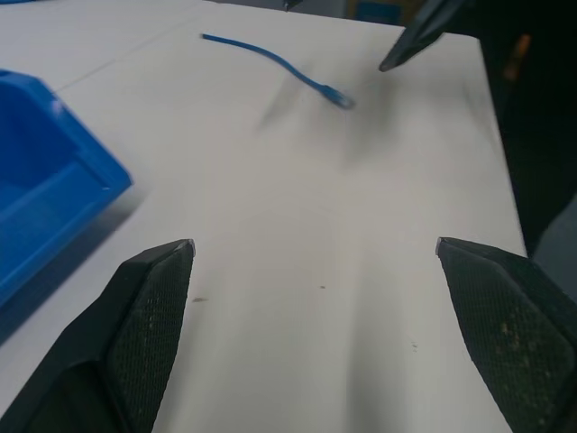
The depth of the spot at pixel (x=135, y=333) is 2.6 in.
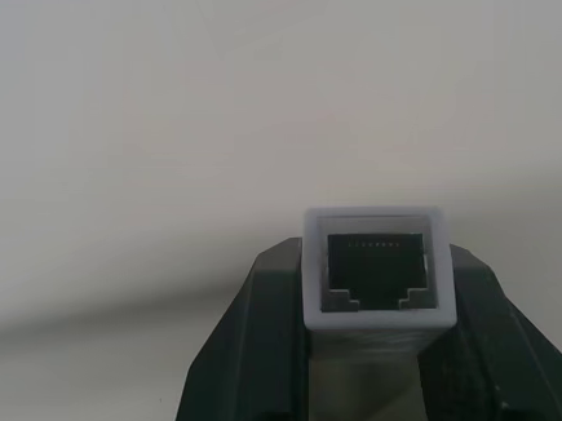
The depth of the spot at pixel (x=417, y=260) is 2.9 in.
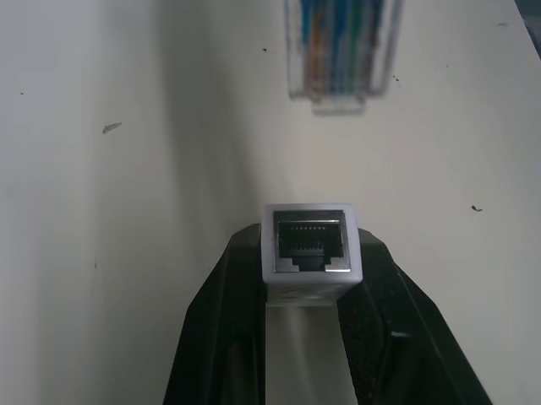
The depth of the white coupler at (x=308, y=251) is 2.9 in.
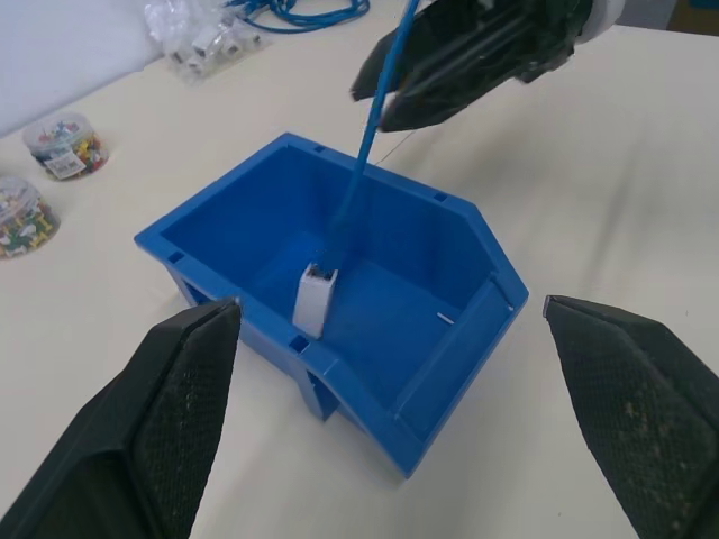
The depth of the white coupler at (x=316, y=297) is 10.6 in.
